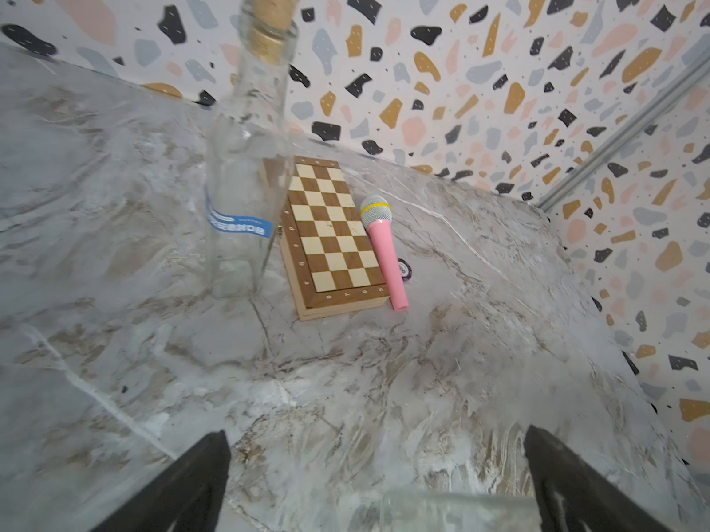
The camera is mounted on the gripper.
the spot at pixel column 57, row 291 further from lens than the spot at pixel column 693, row 271
Reply YES or NO.
Answer:
NO.
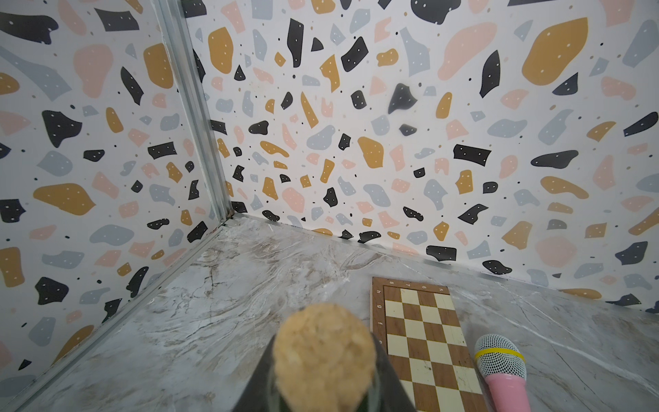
the spot at pixel column 141, row 173 further from lens than the spot at pixel column 529, row 356
Reply YES or NO.
Answer:
YES.
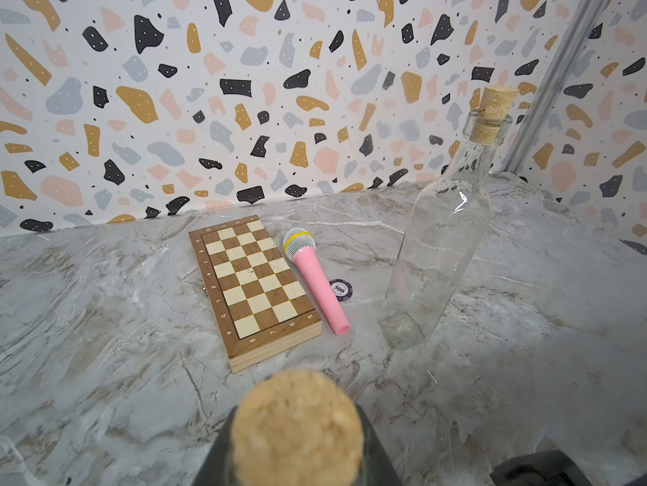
the spot at pixel column 13, row 90 further from lens than the spot at pixel column 8, row 225
Reply YES or NO.
Answer:
NO.
